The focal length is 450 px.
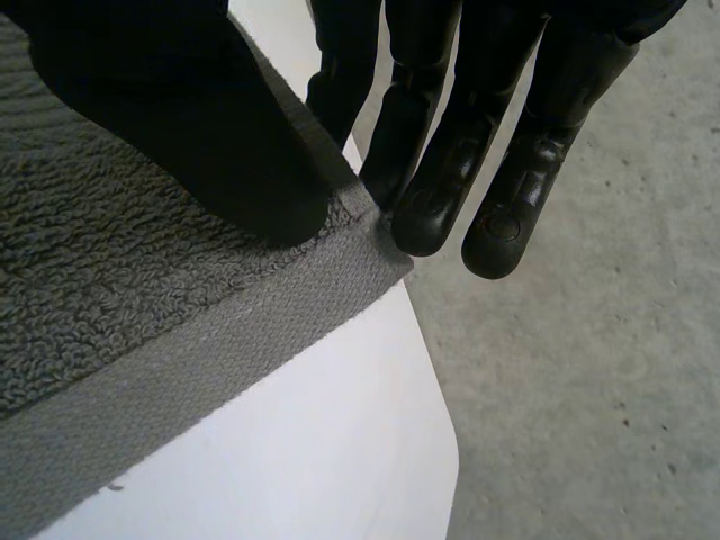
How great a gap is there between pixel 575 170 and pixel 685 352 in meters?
0.243

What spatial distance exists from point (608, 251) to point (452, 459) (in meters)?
0.321

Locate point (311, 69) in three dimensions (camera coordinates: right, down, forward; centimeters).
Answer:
(-5.2, -23.0, 51.6)

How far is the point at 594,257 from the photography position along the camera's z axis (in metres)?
0.511

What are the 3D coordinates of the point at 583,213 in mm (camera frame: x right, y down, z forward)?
(261, -61, 506)

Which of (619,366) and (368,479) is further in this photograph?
(619,366)

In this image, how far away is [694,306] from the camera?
1.599ft

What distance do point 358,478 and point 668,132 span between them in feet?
1.525

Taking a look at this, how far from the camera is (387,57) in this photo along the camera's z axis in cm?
54.2

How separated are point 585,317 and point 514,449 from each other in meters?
0.204

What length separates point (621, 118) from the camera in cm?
47.4

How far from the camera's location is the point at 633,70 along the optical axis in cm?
46.1

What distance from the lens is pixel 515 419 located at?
58.2 cm

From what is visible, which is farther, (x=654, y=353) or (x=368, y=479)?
(x=654, y=353)

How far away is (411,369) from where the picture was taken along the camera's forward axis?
0.524 metres

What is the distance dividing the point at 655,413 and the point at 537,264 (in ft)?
0.739

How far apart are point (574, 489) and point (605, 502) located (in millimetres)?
39

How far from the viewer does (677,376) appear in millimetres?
507

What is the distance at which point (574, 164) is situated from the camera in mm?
498

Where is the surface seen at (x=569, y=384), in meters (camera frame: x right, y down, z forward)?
(0.267, 0.147, 0.549)
